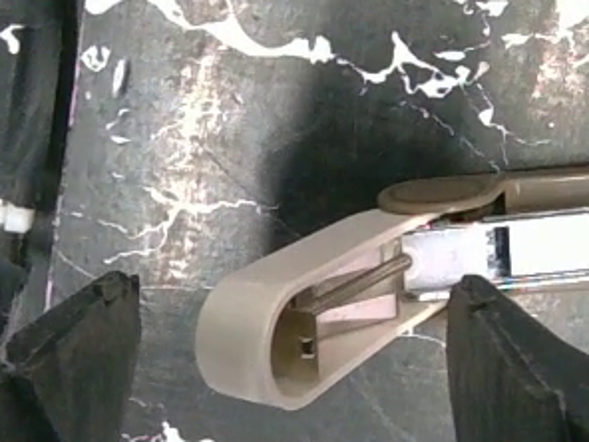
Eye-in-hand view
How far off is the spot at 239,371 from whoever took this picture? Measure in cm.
I'd say 14.2 cm.

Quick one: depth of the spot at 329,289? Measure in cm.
Close to 15.7 cm.

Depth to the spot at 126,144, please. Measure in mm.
I'd estimate 208 mm.

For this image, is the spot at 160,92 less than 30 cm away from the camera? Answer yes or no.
Yes.

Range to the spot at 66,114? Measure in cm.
The depth is 21.0 cm.

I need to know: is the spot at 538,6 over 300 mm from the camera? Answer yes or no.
No.

